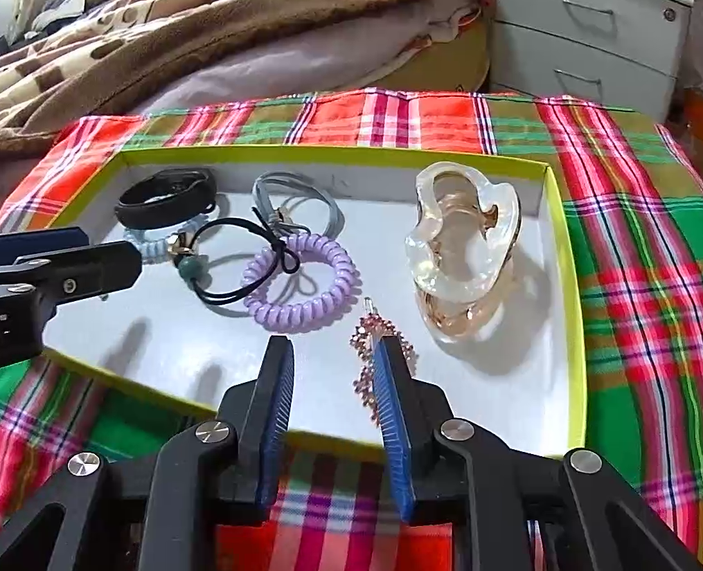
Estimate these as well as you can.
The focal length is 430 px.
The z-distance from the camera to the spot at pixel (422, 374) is 17 cm.
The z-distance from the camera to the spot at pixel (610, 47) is 57 cm.
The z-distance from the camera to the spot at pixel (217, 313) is 20 cm.
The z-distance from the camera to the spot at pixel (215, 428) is 8 cm.
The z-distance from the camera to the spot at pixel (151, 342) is 19 cm.
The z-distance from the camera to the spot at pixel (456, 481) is 7 cm.
